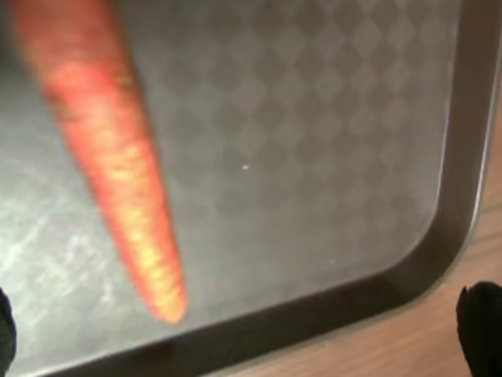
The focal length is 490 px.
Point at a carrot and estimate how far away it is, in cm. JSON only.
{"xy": [60, 6], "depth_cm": 12.5}
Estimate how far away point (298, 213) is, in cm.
21.0
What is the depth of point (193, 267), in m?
0.198
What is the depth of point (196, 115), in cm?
17.8
